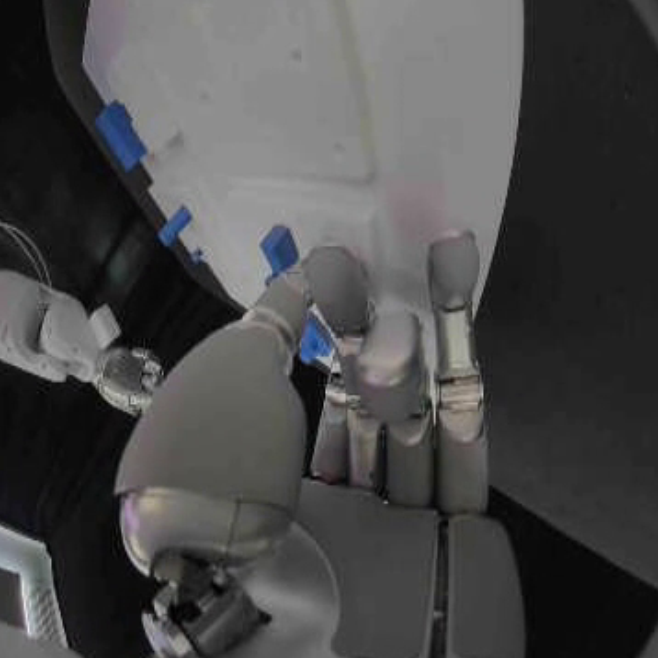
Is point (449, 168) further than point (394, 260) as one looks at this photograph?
No

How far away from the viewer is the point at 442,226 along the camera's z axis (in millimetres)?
89

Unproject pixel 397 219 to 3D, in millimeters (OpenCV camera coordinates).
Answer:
(29, -37, 100)

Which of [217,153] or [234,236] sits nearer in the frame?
[217,153]

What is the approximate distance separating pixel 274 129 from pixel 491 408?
0.678ft

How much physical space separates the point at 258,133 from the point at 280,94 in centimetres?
2.7

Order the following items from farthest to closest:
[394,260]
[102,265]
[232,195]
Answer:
[102,265]
[232,195]
[394,260]

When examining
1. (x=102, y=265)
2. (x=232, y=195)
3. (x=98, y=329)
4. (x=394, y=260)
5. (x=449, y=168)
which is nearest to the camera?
(x=449, y=168)

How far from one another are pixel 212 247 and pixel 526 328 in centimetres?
29.9

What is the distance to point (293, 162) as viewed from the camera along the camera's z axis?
0.342 feet

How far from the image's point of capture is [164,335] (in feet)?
3.506

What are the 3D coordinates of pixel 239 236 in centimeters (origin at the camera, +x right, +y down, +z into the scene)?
(-7.8, -6.6, 20.6)

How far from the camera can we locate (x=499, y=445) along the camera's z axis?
194 mm

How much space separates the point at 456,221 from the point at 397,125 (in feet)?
0.114

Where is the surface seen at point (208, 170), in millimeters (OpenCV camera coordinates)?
(-86, -95, 156)

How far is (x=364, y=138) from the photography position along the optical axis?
0.078m

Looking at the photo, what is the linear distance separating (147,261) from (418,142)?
3.571 ft

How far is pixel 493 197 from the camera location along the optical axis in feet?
0.225

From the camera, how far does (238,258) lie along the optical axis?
0.252 metres

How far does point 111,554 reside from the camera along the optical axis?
2.192 ft

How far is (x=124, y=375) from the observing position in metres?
0.243
